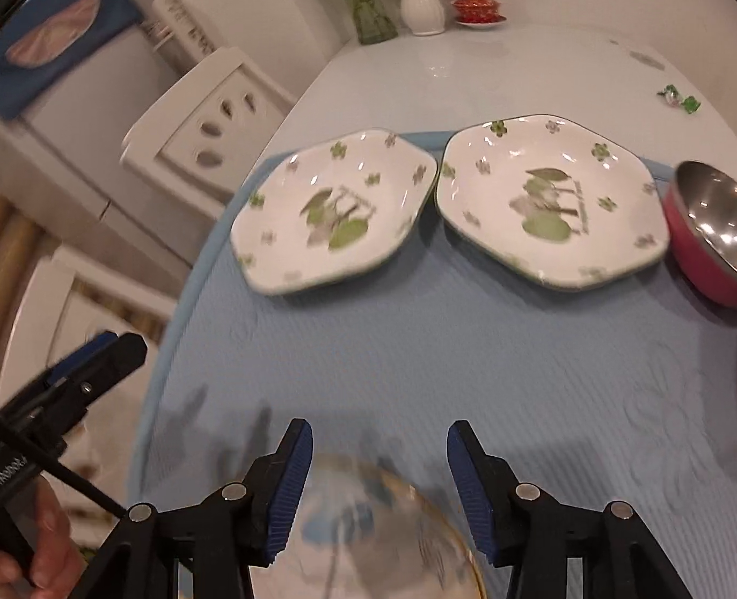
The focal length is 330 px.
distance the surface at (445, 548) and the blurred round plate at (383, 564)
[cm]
~3.9 cm
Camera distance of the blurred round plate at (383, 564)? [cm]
~14.6 cm
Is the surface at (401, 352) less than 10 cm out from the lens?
no
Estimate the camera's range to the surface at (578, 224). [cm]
~20.9 cm
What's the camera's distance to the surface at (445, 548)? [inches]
~5.6 in
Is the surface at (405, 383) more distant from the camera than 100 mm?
yes
